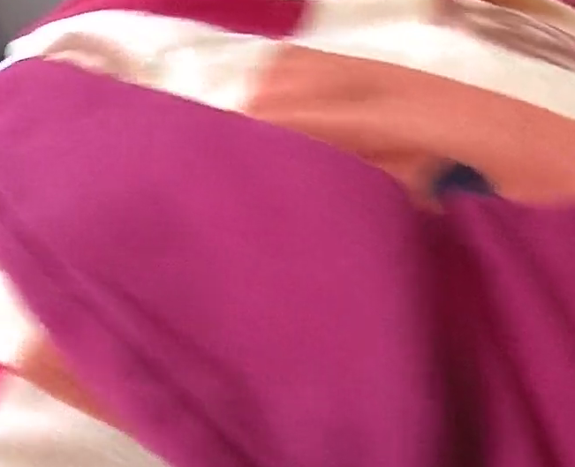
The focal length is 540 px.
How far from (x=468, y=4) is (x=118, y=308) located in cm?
33.2

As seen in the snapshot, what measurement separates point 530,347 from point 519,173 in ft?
0.311

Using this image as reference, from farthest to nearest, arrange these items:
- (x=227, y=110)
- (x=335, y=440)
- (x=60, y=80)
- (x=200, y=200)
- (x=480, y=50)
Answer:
(x=480, y=50) → (x=60, y=80) → (x=227, y=110) → (x=200, y=200) → (x=335, y=440)

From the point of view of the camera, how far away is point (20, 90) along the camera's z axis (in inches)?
11.35

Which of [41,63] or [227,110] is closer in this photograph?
[227,110]

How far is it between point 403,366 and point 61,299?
112 mm

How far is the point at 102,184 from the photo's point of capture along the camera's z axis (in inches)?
8.45

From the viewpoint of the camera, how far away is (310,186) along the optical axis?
201 mm

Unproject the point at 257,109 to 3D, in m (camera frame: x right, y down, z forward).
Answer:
(-0.015, -0.060, 0.255)

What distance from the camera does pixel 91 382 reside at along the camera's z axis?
15.2cm

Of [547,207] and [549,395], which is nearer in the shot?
[549,395]

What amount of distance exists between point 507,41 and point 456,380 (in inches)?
9.94

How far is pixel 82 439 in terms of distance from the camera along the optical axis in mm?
147

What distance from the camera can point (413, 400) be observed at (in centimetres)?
14.6

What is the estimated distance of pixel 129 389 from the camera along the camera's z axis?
0.473 ft

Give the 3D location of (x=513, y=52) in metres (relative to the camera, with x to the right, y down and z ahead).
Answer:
(0.140, -0.121, 0.313)

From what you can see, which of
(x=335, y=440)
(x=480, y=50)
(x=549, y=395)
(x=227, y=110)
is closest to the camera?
(x=335, y=440)

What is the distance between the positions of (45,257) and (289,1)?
255 millimetres

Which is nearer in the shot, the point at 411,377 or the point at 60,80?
the point at 411,377

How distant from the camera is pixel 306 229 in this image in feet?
0.616

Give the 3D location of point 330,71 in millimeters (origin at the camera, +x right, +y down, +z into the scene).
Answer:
(22, -87, 280)

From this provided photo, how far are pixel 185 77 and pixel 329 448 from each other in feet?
0.673

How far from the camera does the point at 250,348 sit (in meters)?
0.159
